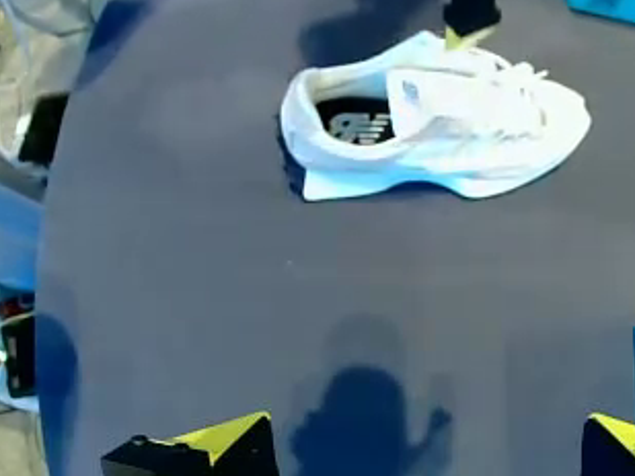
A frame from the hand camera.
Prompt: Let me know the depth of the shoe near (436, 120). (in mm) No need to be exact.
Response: The shoe near (436, 120) has a depth from the camera of 292 mm.

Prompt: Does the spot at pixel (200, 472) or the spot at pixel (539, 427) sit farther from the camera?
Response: Given the spot at pixel (200, 472) and the spot at pixel (539, 427), the farther one from the lens is the spot at pixel (539, 427).

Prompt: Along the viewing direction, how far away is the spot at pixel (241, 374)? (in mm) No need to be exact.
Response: Relative to the camera, the spot at pixel (241, 374) sits at a depth of 376 mm.

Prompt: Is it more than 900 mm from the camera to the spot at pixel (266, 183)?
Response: No

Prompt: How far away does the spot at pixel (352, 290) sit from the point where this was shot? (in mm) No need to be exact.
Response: From the lens, the spot at pixel (352, 290) is about 382 mm away.

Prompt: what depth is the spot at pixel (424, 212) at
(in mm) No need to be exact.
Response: In camera coordinates, the spot at pixel (424, 212) has a depth of 391 mm.

